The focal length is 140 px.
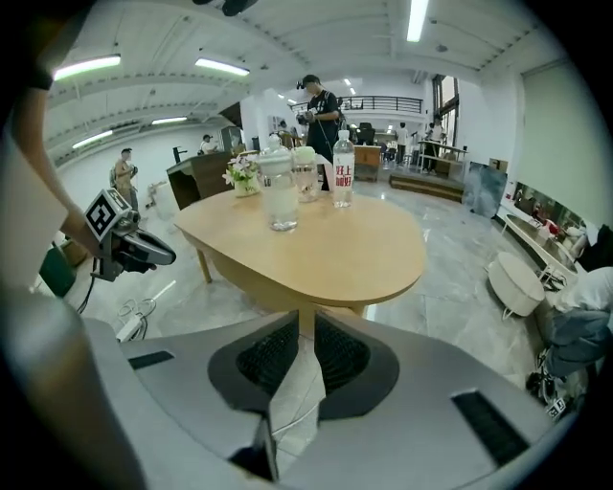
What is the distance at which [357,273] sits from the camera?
21.3 cm

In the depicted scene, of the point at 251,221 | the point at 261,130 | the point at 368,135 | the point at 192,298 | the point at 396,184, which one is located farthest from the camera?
the point at 261,130

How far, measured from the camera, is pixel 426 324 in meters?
0.494

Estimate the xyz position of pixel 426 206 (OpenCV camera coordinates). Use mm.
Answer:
(1677, -507, 1657)

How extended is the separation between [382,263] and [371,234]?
9.3 centimetres

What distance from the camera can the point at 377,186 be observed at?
8.390ft

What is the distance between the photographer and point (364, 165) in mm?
2742

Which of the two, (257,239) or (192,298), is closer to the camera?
(257,239)

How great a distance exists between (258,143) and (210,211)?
448.4 centimetres

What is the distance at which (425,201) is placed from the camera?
1828mm

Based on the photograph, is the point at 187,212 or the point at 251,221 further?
the point at 187,212

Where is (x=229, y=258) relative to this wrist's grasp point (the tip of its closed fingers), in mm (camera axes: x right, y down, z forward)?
(-146, -20, 160)

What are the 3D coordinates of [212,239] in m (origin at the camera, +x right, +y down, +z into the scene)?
(-0.235, -0.007, 0.325)

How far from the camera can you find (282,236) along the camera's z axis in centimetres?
31.7

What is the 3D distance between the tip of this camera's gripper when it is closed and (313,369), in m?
0.523

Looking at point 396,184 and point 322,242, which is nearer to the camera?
point 322,242

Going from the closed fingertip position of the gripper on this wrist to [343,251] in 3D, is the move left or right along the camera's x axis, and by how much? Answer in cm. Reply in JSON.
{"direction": "right", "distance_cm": 7.4}

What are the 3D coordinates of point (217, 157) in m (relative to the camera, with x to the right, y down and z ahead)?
(-0.884, -0.850, 1.193)

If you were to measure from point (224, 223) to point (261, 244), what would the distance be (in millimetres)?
196

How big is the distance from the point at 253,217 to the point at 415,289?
0.856m

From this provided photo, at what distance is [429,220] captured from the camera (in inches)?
51.56

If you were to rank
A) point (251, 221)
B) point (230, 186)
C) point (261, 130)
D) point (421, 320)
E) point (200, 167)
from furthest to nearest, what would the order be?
point (261, 130)
point (230, 186)
point (200, 167)
point (421, 320)
point (251, 221)

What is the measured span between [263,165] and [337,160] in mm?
220

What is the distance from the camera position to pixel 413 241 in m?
0.271

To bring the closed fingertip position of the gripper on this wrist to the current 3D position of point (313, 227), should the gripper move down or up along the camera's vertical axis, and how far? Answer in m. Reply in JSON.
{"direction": "up", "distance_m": 0.089}

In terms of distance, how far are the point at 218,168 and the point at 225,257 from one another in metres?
1.440

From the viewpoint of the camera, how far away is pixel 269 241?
11.92 inches
